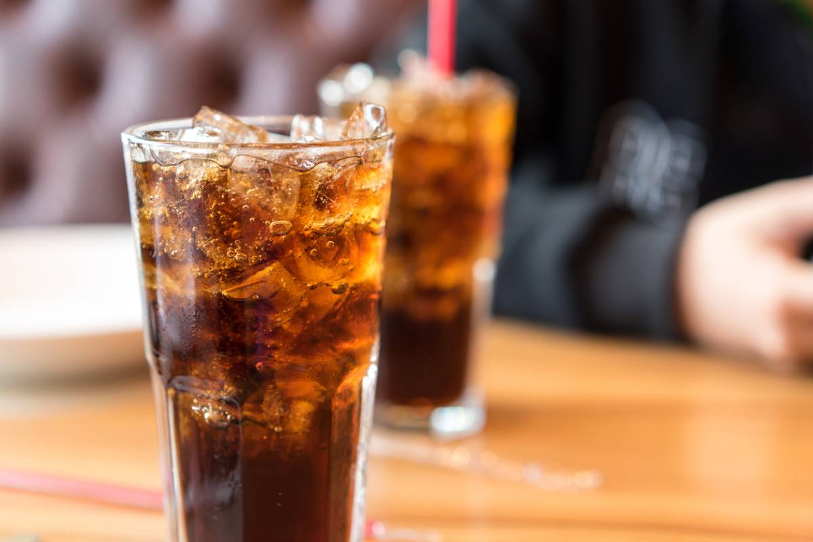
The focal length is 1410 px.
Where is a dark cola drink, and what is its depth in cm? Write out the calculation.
Position in the image: (435, 233)
Edges: (435, 74), (435, 431)
Apparent size = 431 − 74 = 357 px
True size ≈ 15.4 cm
Distance = focal length × true size ÷ apparent size = 1410 × 15.4 ÷ 357 = 60.8 cm
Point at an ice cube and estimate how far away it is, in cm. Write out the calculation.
Position in the image: (268, 288)
Edges: (223, 288), (304, 288)
Apparent size = 304 − 223 = 81 px
True size ≈ 2.5 cm
Distance = focal length × true size ÷ apparent size = 1410 × 2.5 ÷ 81 = 43.5 cm
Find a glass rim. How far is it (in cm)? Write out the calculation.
Position in the image: (251, 119)
Edges: (121, 134), (391, 137)
Apparent size = √((391 − 121)² + (137 − 134)²) = 270 px
True size ≈ 8.6 cm
Distance = focal length × true size ÷ apparent size = 1410 × 8.6 ÷ 270 = 44.9 cm
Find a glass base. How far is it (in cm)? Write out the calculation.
Position in the image: (435, 417)
Edges: (374, 417), (484, 417)
Apparent size = 484 − 374 = 110 px
True size ≈ 4.8 cm
Distance = focal length × true size ÷ apparent size = 1410 × 4.8 ÷ 110 = 61.5 cm
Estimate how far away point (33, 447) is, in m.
0.57
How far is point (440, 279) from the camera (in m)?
0.61
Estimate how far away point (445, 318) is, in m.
0.62
